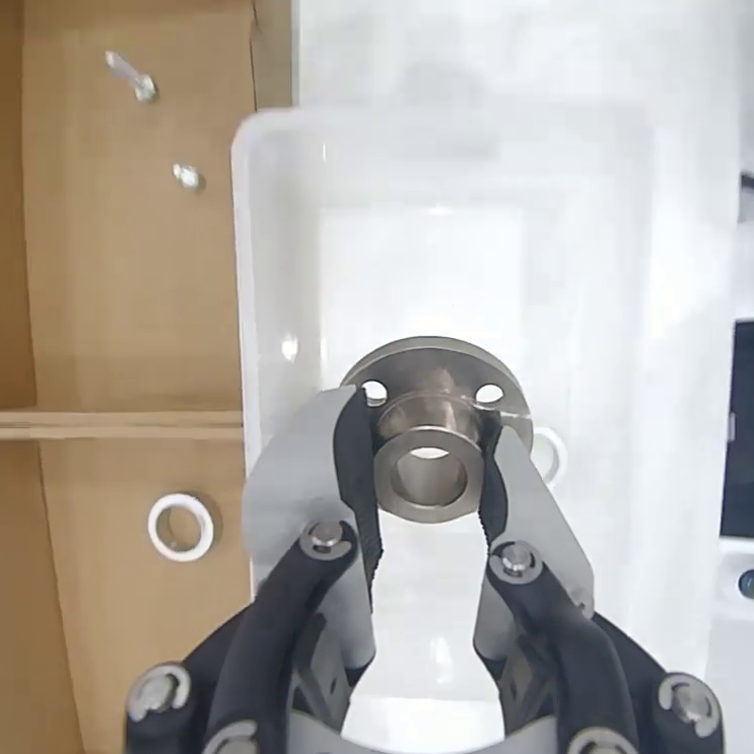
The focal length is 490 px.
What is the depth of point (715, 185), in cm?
29.9
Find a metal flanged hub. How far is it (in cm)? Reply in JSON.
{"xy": [433, 392], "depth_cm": 12.3}
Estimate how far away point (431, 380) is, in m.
0.124
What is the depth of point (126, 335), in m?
0.341
